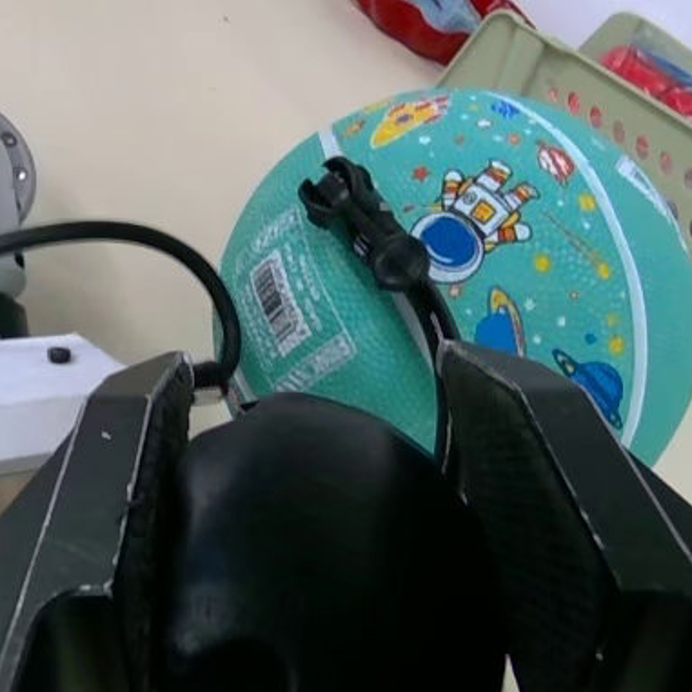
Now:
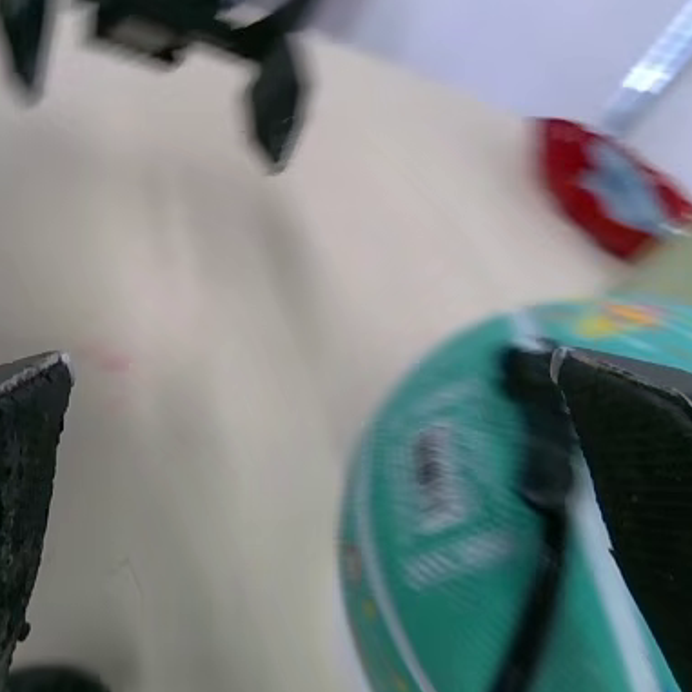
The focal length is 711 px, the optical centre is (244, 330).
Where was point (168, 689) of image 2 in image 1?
hidden
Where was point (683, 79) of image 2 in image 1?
out of view
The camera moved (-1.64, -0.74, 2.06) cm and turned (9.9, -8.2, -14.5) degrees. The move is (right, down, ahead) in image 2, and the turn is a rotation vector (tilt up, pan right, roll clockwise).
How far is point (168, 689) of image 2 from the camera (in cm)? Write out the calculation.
Match in image 1: hidden, so can't triangulate
Depth: about 22.4 cm
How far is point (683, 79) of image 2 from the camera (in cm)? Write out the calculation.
Match in image 1: out of view, so can't triangulate
Depth: about 91.3 cm
